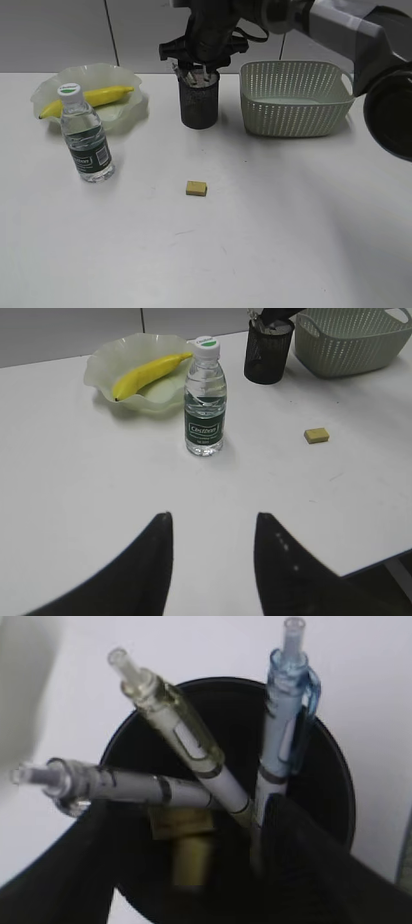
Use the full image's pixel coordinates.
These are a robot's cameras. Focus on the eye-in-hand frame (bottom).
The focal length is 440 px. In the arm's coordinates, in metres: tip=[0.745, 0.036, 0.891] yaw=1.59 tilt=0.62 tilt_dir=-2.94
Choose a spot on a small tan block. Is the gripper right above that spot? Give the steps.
Small tan block: at (188, 841)
Going straight down, the gripper lands at: (206, 828)
Offset right in the picture ≈ -0.008 m
Offset up in the picture ≈ -0.005 m
Picture right, in the arm's axes = (cos(yaw), sin(yaw)) = (cos(1.59), sin(1.59)) = (-0.019, 1.000)
Picture up, in the arm's axes = (-sin(yaw), cos(yaw)) = (-1.000, -0.019)
Move = offset right × picture right + offset up × picture up = -0.008 × (-0.019, 1.000) + (-0.005) × (-1.000, -0.019) = (0.005, -0.008) m
New position = tip + move = (0.745, 0.036) + (0.005, -0.008) = (0.750, 0.028) m
Distance to move = √(0.005² + (-0.008)²) = 0.009 m
Lined up (within 0.02 m)? 0.009 < 0.02, so yes
